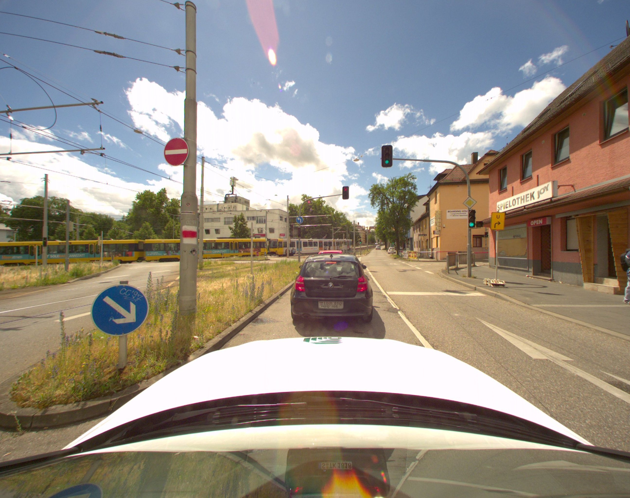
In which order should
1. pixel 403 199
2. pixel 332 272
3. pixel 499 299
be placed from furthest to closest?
pixel 403 199
pixel 499 299
pixel 332 272

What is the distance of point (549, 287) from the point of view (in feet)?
27.1

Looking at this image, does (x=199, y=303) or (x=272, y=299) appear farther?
(x=272, y=299)

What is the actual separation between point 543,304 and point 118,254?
145 feet

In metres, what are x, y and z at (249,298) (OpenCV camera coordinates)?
(-1.80, 1.30, 6.05)

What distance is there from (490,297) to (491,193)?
1094cm

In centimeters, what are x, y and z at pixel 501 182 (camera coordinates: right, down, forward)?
(1086, -381, 1408)

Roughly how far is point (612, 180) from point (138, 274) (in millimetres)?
22197

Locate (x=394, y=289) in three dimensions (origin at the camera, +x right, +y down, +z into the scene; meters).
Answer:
(2.79, 1.53, 8.80)

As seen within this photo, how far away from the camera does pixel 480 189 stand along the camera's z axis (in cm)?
2548

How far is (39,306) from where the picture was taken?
669 cm

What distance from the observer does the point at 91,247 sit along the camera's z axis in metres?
33.2

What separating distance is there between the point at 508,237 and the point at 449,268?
3.55 m

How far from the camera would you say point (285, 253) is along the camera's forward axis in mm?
45715

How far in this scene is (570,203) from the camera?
26.5 ft

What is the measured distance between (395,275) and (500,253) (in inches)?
267

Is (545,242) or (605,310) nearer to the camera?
(605,310)

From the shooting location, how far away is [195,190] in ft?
16.9

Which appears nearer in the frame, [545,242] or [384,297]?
[384,297]

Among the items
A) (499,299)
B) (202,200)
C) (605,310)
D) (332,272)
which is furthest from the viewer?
(202,200)

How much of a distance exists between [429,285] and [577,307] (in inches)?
167

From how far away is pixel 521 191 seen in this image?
1198 centimetres

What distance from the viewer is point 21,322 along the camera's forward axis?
202 inches
